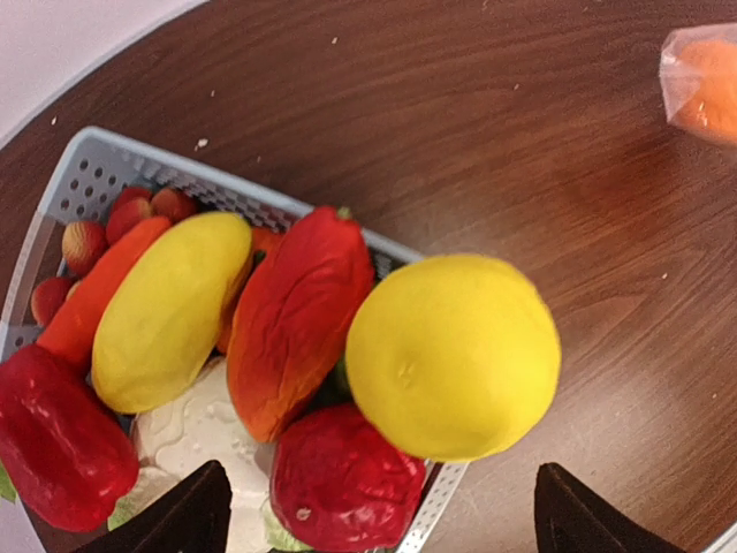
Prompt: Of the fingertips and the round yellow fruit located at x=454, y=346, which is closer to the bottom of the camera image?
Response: The fingertips.

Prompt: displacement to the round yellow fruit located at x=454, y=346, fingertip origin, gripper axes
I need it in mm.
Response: Right: 20 millimetres, up: 28 millimetres, forward: 28 millimetres.

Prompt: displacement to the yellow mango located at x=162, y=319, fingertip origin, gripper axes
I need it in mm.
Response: Left: 92 millimetres, up: 15 millimetres, forward: 63 millimetres.

